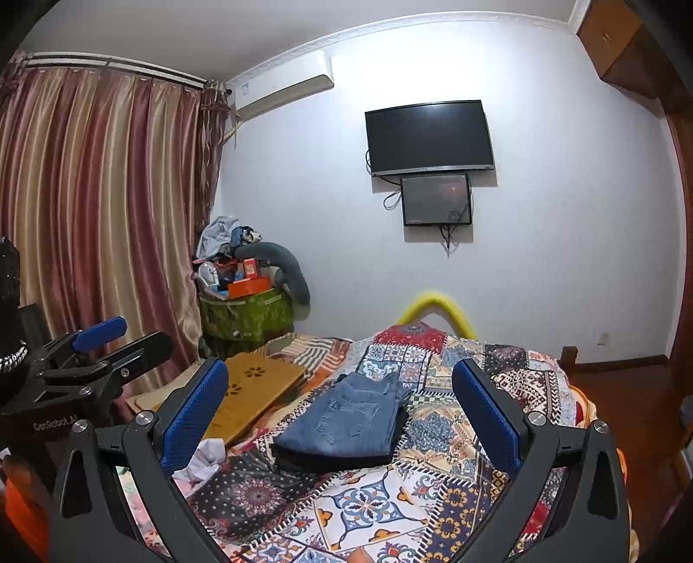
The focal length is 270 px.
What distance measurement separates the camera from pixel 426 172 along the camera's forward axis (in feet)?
4.479

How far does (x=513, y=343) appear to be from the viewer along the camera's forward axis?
4.596 feet

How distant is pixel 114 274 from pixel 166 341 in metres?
1.611

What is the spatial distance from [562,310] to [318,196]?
177.1 cm

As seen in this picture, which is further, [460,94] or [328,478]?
[460,94]

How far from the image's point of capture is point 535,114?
1022 mm

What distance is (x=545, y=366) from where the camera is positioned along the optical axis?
21.98 inches

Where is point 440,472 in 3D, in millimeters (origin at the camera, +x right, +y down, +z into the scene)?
(170, 307, 343)

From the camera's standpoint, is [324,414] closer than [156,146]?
Yes

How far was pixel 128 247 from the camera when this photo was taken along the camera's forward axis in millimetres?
1263

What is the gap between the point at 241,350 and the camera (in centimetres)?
179.0

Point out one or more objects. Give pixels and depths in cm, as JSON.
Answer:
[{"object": "bedspread", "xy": [373, 503], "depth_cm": 29.8}, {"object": "crumpled white cloth", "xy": [204, 464], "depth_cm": 47.7}, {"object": "yellow wooden board", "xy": [256, 390], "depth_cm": 79.5}]

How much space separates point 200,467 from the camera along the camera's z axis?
463 mm

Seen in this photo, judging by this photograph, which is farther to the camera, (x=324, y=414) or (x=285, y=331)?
(x=285, y=331)

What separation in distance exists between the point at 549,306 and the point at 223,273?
86.71 inches

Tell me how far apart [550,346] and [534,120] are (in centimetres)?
142.1

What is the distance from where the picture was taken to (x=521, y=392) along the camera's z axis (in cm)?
51.2

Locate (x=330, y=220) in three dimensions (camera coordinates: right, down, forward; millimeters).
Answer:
(-55, -443, 1730)
